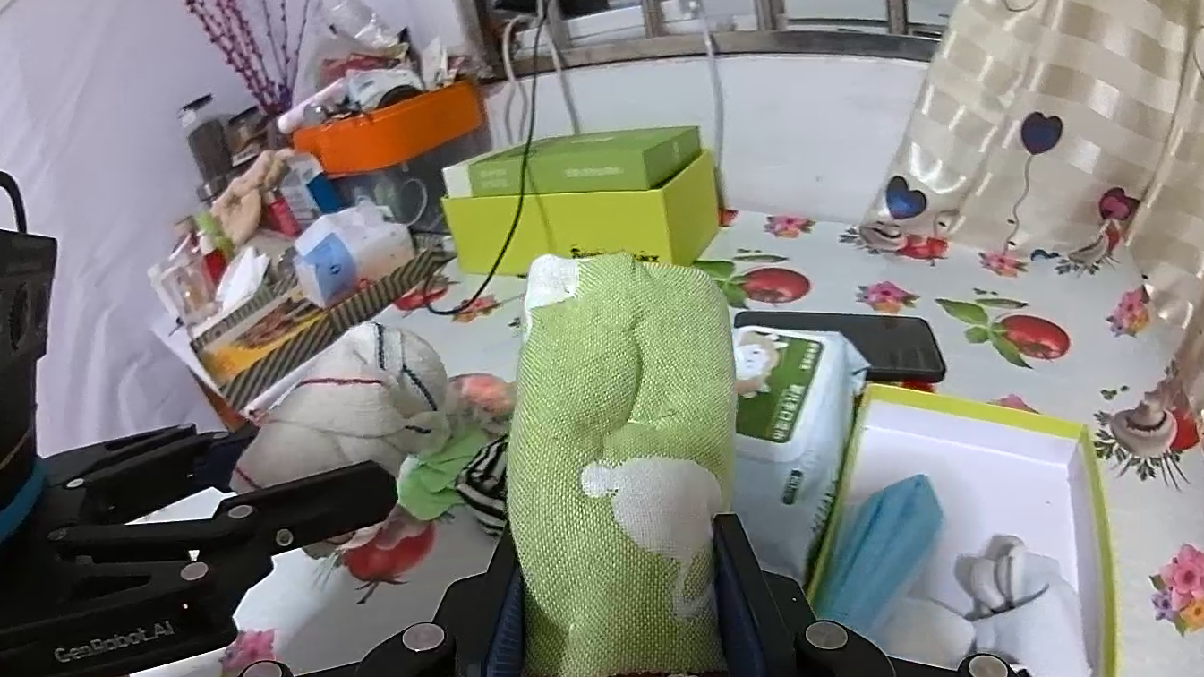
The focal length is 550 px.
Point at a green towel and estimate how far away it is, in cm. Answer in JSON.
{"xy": [621, 432], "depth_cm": 11.4}
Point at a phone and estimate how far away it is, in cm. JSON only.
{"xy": [900, 347], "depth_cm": 37.1}
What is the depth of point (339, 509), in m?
0.14
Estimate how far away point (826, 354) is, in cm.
28.4
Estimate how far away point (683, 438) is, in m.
0.12
